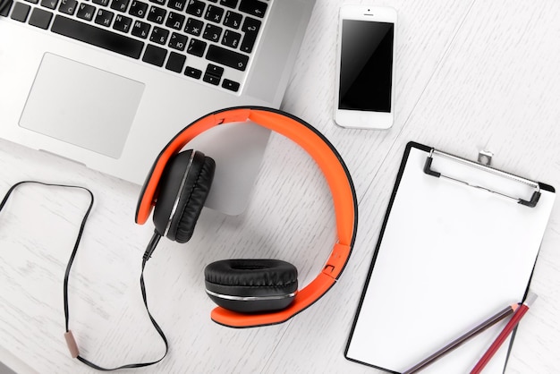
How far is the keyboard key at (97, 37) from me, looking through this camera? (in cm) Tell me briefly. Estimated at 66.4 centimetres.
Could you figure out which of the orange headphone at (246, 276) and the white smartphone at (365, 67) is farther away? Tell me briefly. Farther: the white smartphone
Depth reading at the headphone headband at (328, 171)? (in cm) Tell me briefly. Approximately 63.3 centimetres.
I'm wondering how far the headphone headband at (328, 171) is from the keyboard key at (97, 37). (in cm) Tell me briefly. That's roughly 26.5 centimetres.
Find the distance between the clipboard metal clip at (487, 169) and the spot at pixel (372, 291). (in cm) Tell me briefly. Best guess: 16.7 centimetres.
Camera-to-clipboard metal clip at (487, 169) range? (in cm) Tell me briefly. The clipboard metal clip at (487, 169) sits about 67.1 centimetres away.
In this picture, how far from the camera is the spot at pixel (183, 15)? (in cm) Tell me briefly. 65.6 centimetres from the camera.
